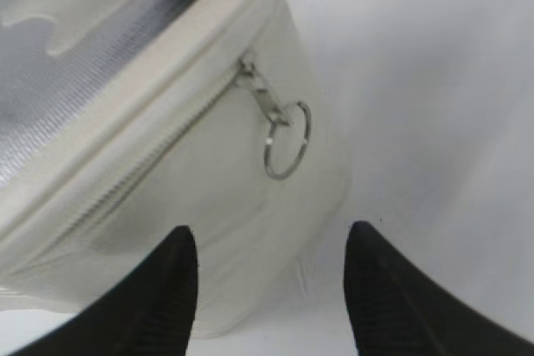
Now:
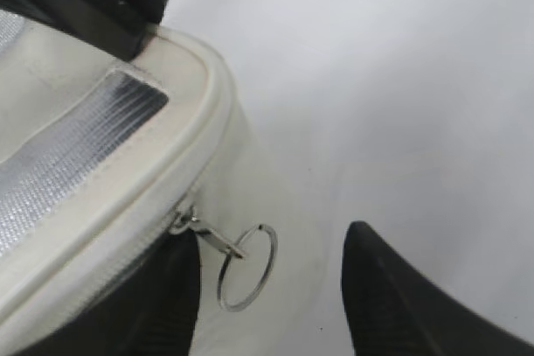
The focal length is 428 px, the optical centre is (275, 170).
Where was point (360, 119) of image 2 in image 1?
[375, 47]
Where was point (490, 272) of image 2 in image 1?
[504, 173]
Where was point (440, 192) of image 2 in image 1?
[454, 107]
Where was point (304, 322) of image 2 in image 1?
[330, 231]
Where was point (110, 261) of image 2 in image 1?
[189, 103]
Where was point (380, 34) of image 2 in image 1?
out of view
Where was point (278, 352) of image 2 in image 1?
[307, 259]
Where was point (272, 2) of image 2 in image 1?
out of view
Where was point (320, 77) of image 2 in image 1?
[333, 11]
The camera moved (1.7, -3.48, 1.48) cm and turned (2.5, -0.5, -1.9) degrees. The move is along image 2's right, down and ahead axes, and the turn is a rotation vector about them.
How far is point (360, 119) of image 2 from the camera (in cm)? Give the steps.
In image 1: (375, 47)
Lens distortion: small
Without the rotation = (375, 47) rotated by (-2.5, 0.5, 1.9) degrees = (381, 70)
Parallax in y = 70 - 119 = -49 px
Pixels from centre = 70 - 170 = -100 px
Depth = (focal length * move down - pixels from centre * move ahead) / parallax = (428 * (-3.48) - (-100) * 1.48) / (-49) = (-1489.44 - (-148)) / (-49) = -1341.44 / (-49) = 27.4 cm
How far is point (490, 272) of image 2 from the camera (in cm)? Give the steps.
In image 1: (504, 173)
Lens distortion: small
Without the rotation = (504, 173) rotated by (-2.5, 0.5, 1.9) degrees = (509, 199)
Parallax in y = 199 - 272 = -73 px
Pixels from centre = 199 - 170 = 29 px
Depth = (focal length * move down - pixels from centre * move ahead) / parallax = (428 * (-3.48) - 29 * 1.48) / (-73) = (-1489.44 - 42.92) / (-73) = -1532.36 / (-73) = 21.0 cm
